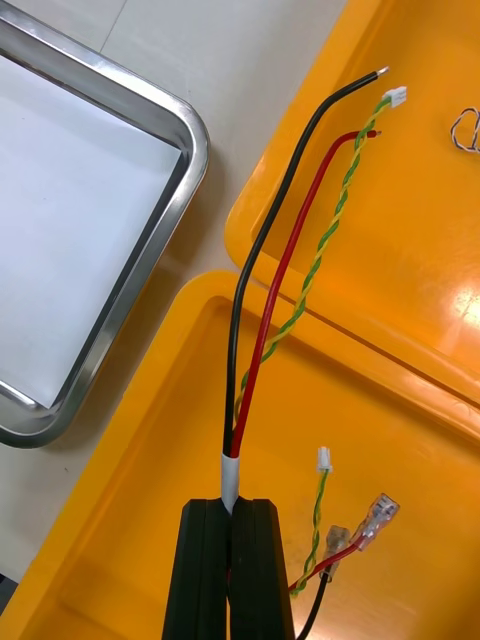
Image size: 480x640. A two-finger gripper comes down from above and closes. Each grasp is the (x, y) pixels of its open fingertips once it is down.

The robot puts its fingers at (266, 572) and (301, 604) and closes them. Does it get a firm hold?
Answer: No

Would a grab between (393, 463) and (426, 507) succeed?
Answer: No

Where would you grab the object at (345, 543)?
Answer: [[317, 518], [354, 557]]

